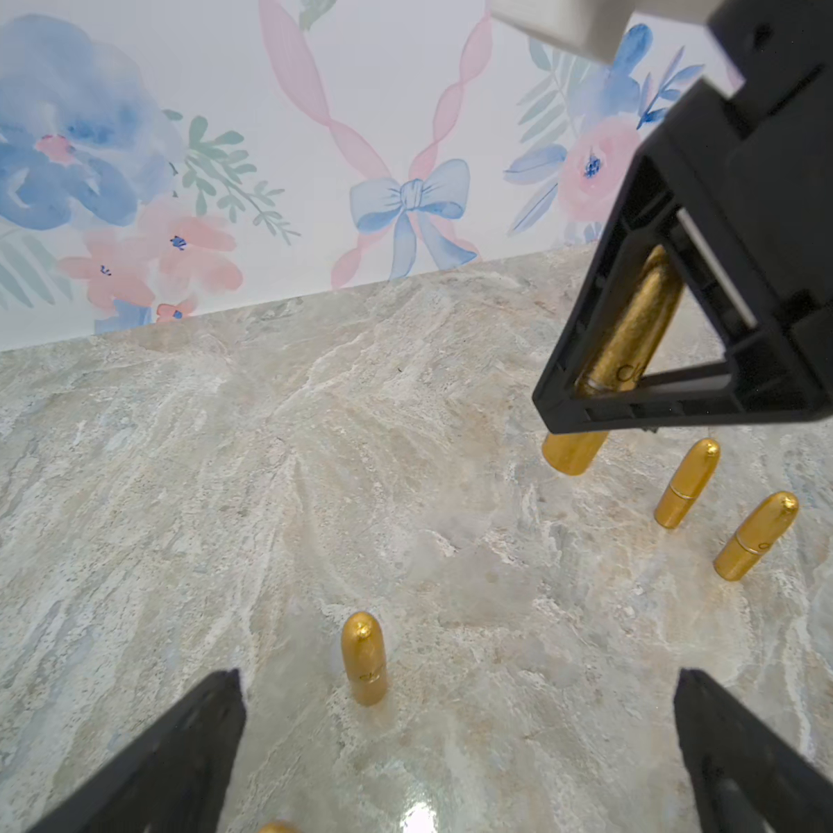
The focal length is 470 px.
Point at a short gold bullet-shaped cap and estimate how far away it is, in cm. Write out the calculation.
Position in the image: (568, 449)
Opposite edges: (544, 456), (597, 453)
Size in the image = √((597 - 544)² + (456 - 453)²) = 53 px
Actual size ≈ 1.8 cm
Depth = focal length · actual size / size in the image = 470 · 1.8 / 53 = 16.0 cm
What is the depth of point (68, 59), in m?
0.34
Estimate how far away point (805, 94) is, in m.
0.07
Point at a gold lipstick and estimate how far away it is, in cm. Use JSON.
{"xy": [633, 339], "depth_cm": 12.8}
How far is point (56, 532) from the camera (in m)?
0.29
